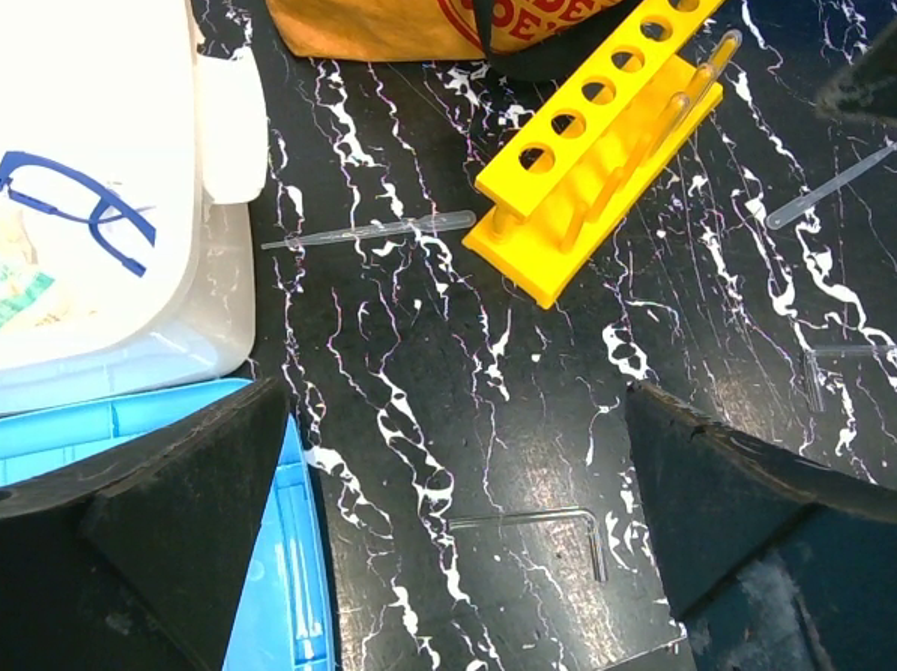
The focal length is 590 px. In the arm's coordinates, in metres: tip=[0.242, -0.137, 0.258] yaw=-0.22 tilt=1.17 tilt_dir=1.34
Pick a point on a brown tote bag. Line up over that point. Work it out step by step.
Brown tote bag: pixel (529, 11)
Going straight down, the gripper lands at: (439, 459)
Offset right in the picture ≈ 0.054 m
Offset up in the picture ≈ 0.301 m
Picture right, in the arm's axes = (cos(yaw), sin(yaw)) = (cos(-0.22), sin(-0.22)) = (0.976, -0.218)
Picture up, in the arm's axes = (-sin(yaw), cos(yaw)) = (0.218, 0.976)
Move = offset right · picture right + offset up · picture up = 0.054 · (0.976, -0.218) + 0.301 · (0.218, 0.976) = (0.118, 0.282) m
Target = tip + move = (0.242, -0.137) + (0.118, 0.282) = (0.360, 0.145) m
Length of the move = √(0.118² + 0.282²) = 0.306 m
Lined up before the move (within 0.02 m)? 0.306 ≥ 0.02, so no
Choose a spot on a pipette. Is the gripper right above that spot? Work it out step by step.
Pipette: pixel (456, 219)
Going straight down, the gripper lands at: (439, 459)
Offset right in the picture ≈ 0.007 m
Offset up in the picture ≈ 0.171 m
Picture right, in the arm's axes = (cos(yaw), sin(yaw)) = (cos(-0.22), sin(-0.22)) = (0.976, -0.218)
Picture up, in the arm's axes = (-sin(yaw), cos(yaw)) = (0.218, 0.976)
Move = offset right · picture right + offset up · picture up = 0.007 · (0.976, -0.218) + 0.171 · (0.218, 0.976) = (0.044, 0.165) m
Target = tip + move = (0.242, -0.137) + (0.044, 0.165) = (0.286, 0.028) m
Length of the move = √(0.044² + 0.165²) = 0.171 m
Lined up (within 0.02 m)? 0.171 ≥ 0.02, so no
